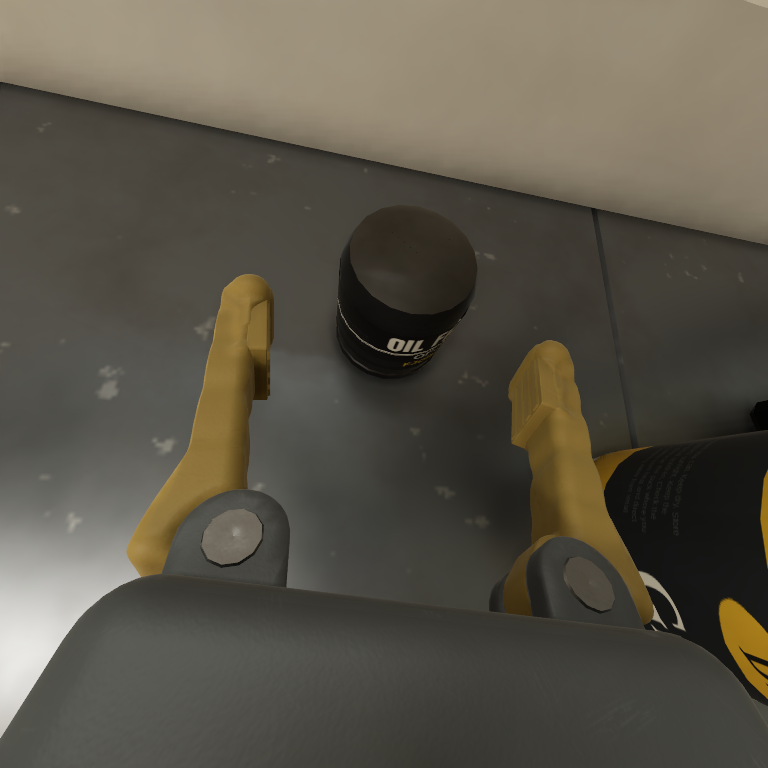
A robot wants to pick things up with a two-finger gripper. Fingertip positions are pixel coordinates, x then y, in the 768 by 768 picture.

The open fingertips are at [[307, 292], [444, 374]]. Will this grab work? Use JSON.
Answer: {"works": false, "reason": "slips"}

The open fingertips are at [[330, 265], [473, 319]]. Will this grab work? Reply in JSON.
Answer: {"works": true}

